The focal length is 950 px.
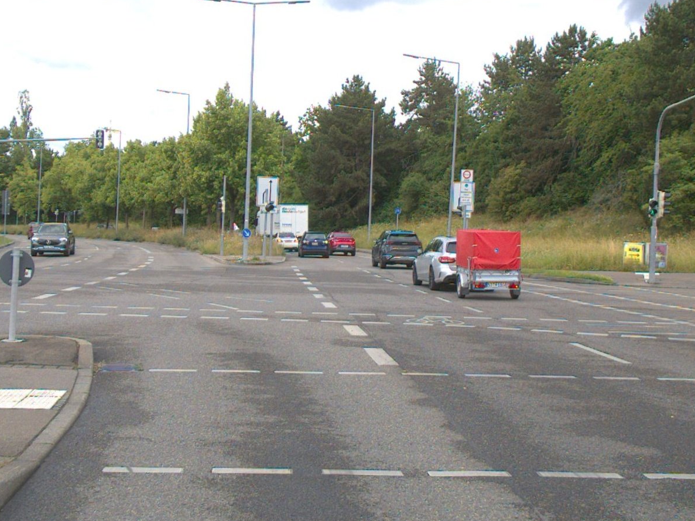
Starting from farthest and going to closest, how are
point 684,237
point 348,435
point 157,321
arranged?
point 684,237
point 157,321
point 348,435

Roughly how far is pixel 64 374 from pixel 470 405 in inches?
159

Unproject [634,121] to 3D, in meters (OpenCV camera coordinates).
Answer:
(16.79, -7.79, 56.20)

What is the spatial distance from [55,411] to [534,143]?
6629 cm

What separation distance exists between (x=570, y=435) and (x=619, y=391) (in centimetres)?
227

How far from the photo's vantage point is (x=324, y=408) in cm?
821

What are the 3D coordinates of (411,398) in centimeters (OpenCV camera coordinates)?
(59, 121, 876)

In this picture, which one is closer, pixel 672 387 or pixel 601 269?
pixel 672 387

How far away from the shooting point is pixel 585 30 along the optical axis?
234 ft

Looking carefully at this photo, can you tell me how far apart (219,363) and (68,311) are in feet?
23.6

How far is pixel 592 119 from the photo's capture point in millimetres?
64671

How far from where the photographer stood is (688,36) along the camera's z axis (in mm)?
55880

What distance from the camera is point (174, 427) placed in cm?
736

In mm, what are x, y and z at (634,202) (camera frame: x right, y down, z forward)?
(16181, -3149, 54412)

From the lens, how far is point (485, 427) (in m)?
7.56

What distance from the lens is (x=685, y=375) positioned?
1060 centimetres

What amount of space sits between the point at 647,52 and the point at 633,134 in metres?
4.92

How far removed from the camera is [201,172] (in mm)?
59699

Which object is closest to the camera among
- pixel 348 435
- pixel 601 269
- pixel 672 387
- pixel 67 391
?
pixel 348 435

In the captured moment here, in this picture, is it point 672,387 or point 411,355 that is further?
point 411,355

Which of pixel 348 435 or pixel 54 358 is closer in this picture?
pixel 348 435

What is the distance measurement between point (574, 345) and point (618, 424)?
537cm

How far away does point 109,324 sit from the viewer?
47.6ft
